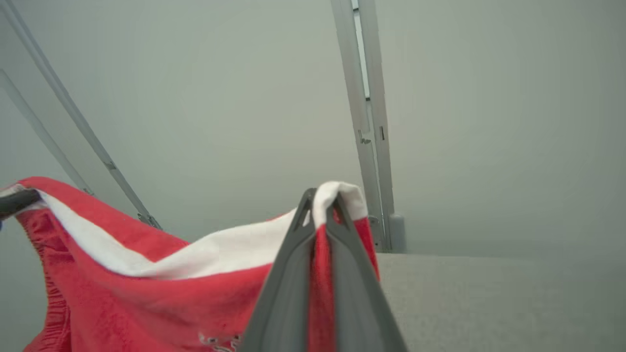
Question: how far away is pixel x=301, y=147 from the camera in this shot
Write numbers in words.
Answer: Sixty-six centimetres.

Question: Is pixel x=435, y=13 in front of pixel x=138, y=150, as seen from the camera? Return a boolean.
Answer: True

Question: Depth comparison between pixel x=570, y=74 and pixel x=246, y=211: which is farther?
Answer: Pixel x=246, y=211.

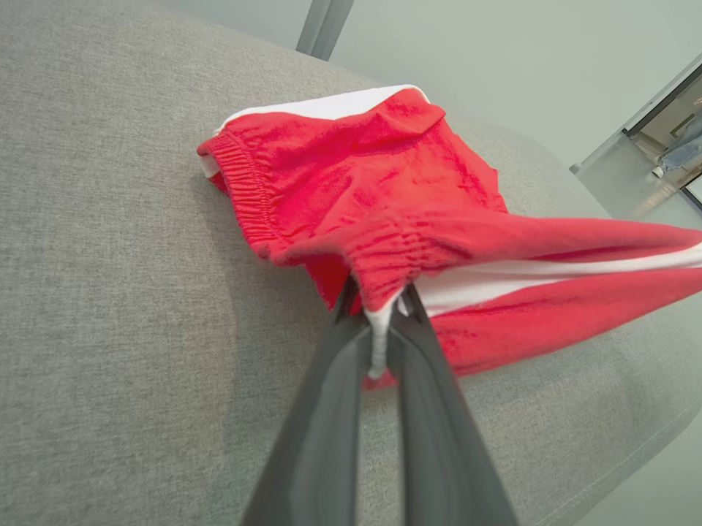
Question: how far away is pixel x=190, y=370 from the camera in this shot
Write numbers in words.
Answer: Sixteen centimetres.

Question: Is pixel x=469, y=166 in front of pixel x=545, y=199, as seen from the camera? Return a boolean.
Answer: True

Question: Depth comparison between pixel x=276, y=39 and pixel x=640, y=87: which is farther?
Answer: Pixel x=640, y=87.

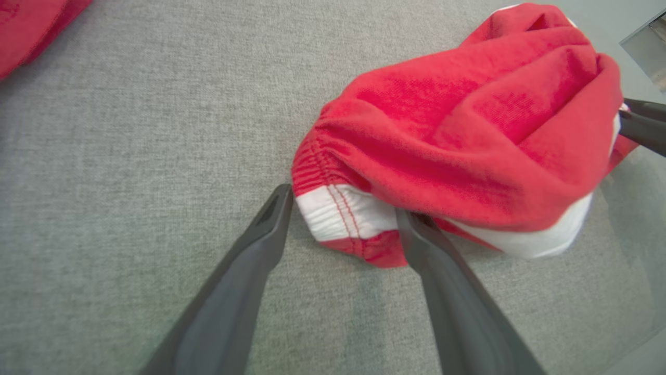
Question: how far away is the garment at x=469, y=119 from the camera in this shot
Write numbers in words.
Answer: Nine centimetres.

Question: Is pixel x=254, y=237 in front of pixel x=167, y=349, as seen from the camera? Return a boolean.
Answer: False

Question: Depth comparison between pixel x=589, y=139 and pixel x=511, y=296: which is farther?
Answer: Pixel x=511, y=296.

